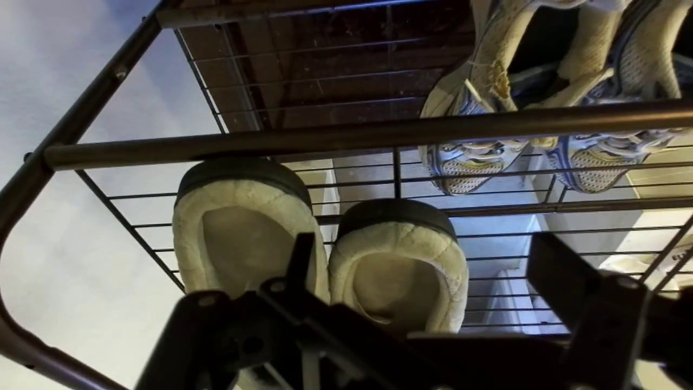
Measured from the camera, the top rack at [325, 141] is 8 inches away.
Measured from the camera, the spot at [270, 249] is 9 inches away.
Measured from the camera, the spot at [174, 71] is 34 inches away.
Measured from the camera, the spot at [465, 20] is 13 inches away.
